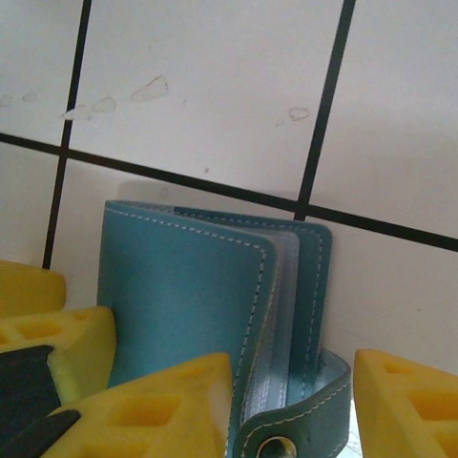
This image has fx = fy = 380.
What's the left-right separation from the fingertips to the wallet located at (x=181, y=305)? Approximately 3.3cm to the left.
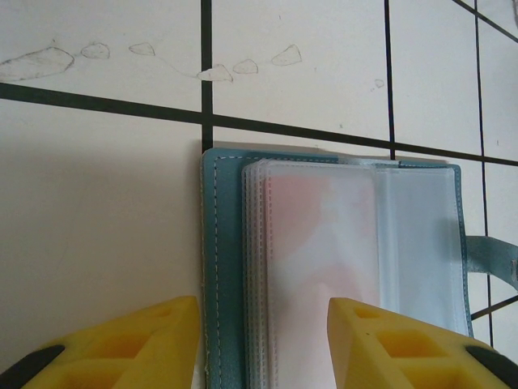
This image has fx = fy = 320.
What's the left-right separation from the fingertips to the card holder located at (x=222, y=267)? Approximately 1.2cm to the left.
